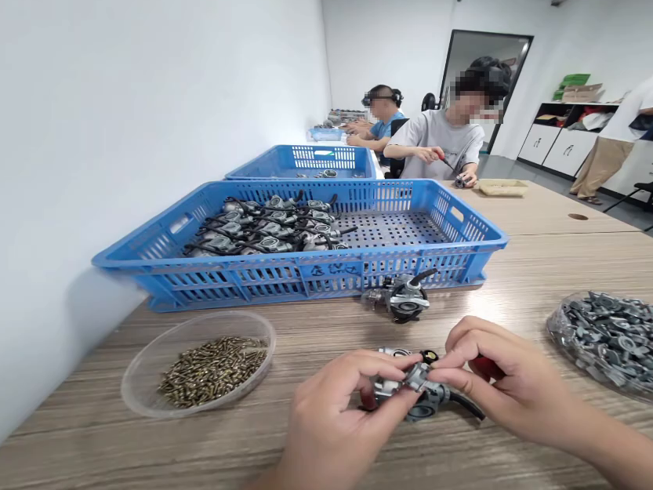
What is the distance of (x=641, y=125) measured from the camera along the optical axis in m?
1.663

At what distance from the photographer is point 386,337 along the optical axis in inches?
14.11

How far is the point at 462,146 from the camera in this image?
121.8 centimetres

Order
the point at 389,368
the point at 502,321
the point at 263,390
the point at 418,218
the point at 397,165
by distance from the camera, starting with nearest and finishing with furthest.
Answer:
the point at 389,368 → the point at 263,390 → the point at 502,321 → the point at 418,218 → the point at 397,165

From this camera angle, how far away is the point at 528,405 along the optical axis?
0.148 m

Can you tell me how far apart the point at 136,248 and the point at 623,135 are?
140.66 inches

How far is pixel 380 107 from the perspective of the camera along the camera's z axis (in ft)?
5.174

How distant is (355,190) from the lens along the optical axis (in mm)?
718

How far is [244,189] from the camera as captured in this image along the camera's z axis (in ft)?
2.355

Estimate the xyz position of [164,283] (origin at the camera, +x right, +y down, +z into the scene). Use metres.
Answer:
(-0.228, 0.075, 0.430)

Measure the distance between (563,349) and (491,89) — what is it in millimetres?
1188

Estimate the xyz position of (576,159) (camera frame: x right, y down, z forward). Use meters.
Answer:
(3.736, -1.731, 3.000)

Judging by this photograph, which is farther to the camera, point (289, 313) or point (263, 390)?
point (289, 313)

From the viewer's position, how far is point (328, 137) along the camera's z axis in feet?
6.656

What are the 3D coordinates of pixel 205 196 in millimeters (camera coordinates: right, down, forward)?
(-273, -151, 676)

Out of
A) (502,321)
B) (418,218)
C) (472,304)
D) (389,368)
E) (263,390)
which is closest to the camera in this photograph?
(389,368)

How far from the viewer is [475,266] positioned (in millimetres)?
395

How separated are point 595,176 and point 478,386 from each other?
3693mm

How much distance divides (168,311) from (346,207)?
0.500 meters

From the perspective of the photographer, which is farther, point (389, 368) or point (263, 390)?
point (263, 390)

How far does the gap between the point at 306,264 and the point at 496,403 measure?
0.980 feet

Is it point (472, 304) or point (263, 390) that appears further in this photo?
point (472, 304)

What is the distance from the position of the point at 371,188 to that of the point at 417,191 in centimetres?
13.5
